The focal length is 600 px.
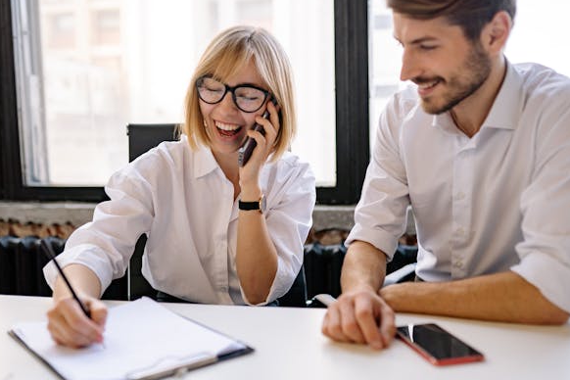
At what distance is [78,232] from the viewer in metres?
1.39

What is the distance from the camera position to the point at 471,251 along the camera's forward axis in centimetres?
141

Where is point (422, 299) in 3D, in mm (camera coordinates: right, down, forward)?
(257, 204, 1106)

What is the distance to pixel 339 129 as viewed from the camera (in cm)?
233

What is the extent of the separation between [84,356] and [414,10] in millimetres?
910

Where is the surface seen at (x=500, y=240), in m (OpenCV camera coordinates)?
(0.50, 0.12, 1.38)

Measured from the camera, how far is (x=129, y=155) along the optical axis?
178 centimetres

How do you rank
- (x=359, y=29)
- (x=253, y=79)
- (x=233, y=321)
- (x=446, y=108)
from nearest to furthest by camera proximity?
1. (x=233, y=321)
2. (x=446, y=108)
3. (x=253, y=79)
4. (x=359, y=29)

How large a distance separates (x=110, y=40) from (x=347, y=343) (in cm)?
197

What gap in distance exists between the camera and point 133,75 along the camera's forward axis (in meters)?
2.51

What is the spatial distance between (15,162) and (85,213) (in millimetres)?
461

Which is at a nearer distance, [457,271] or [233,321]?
[233,321]

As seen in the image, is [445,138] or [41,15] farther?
[41,15]

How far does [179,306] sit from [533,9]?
170 centimetres

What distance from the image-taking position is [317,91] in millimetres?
2353

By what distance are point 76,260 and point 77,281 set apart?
2.7 inches

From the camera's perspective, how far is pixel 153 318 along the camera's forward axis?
107cm

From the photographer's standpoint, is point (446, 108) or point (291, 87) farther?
point (291, 87)

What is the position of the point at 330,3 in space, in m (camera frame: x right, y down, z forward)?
(0.18, -0.72, 2.31)

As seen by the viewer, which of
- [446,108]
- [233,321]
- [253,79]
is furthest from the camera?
[253,79]

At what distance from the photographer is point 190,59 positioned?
2.46 meters

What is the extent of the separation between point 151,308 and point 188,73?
1526mm

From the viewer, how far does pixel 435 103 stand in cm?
132
